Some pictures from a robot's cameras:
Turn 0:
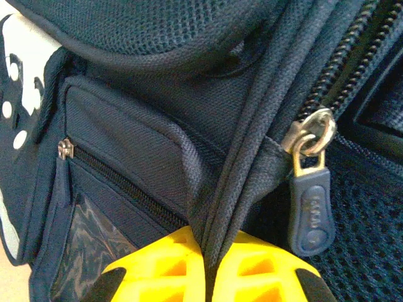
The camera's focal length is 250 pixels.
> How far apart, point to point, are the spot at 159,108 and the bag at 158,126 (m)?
0.010 metres
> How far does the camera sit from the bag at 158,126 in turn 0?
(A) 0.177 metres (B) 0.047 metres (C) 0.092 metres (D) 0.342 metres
C
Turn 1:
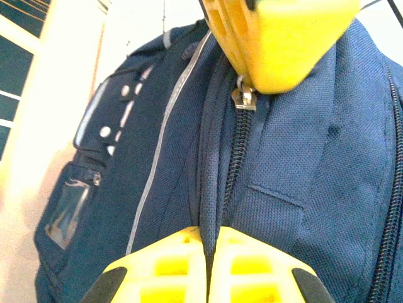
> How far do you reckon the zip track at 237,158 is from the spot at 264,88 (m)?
0.029 metres
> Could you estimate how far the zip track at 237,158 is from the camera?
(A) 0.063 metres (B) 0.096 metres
B
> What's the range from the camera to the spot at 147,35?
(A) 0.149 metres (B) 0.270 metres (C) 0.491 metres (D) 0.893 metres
C
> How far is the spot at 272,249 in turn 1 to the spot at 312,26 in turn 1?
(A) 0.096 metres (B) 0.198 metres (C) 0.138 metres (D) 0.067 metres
D
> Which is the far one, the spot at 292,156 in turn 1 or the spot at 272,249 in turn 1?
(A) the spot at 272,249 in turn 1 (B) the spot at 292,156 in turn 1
B
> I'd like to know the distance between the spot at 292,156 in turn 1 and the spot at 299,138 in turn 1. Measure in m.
0.008 metres
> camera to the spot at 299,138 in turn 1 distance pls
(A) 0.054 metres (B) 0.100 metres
B
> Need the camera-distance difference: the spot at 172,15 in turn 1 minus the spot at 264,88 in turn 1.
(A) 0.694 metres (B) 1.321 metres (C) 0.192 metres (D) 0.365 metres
D
